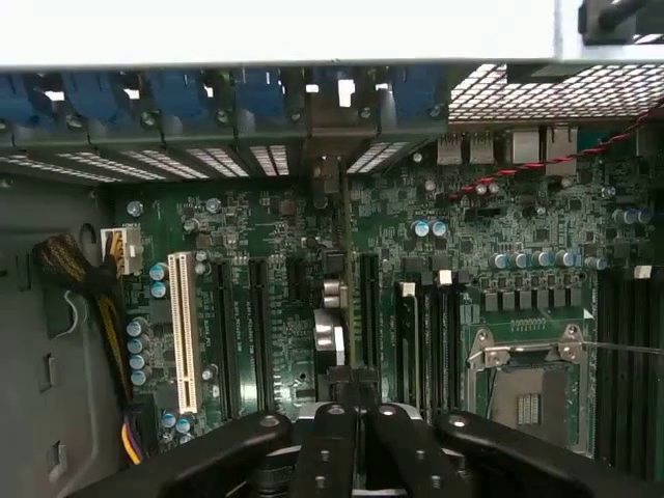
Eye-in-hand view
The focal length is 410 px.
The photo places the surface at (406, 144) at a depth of six inches.
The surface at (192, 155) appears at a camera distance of six inches.
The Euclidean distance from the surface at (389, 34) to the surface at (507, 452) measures four inches.
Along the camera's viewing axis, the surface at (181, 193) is nine inches out.
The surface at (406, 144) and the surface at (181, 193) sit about five inches from each other.
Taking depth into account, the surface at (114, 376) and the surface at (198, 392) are two inches apart.
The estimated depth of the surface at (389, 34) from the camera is three inches.
